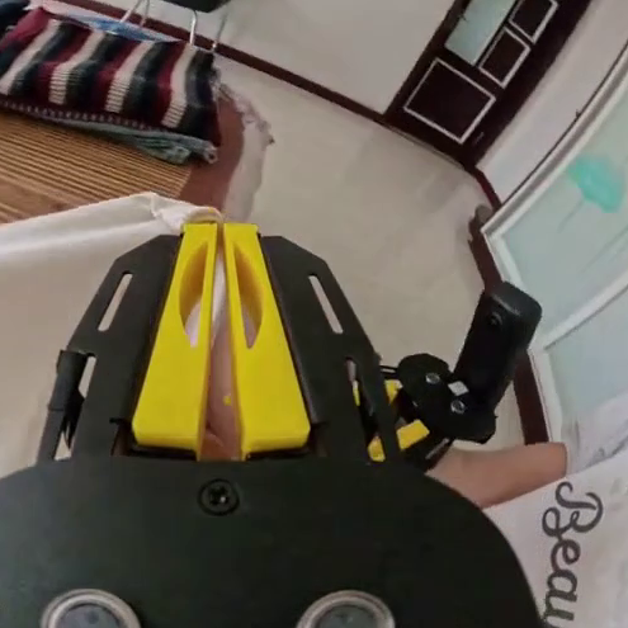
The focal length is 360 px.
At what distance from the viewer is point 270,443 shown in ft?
0.233

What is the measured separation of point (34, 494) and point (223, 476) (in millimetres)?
31

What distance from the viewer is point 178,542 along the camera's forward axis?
0.047m

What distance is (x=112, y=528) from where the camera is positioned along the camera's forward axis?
4.5 cm

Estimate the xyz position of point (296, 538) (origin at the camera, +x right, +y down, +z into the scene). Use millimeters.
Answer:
(-1, 35, 52)

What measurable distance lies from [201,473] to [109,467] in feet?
0.050

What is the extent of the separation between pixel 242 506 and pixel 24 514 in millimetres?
35

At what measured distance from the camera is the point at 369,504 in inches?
2.29

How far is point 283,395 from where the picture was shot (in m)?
0.078

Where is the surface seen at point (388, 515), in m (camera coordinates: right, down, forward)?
(0.014, 0.034, 0.057)

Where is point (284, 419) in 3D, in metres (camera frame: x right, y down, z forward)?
(-0.005, 0.022, 0.074)

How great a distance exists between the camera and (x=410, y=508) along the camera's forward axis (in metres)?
0.059

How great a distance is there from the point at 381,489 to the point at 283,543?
0.019 m

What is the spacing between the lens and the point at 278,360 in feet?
0.273

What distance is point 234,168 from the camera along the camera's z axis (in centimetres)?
49.4

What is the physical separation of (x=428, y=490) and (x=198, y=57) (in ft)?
2.273

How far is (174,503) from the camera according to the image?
2.00 inches
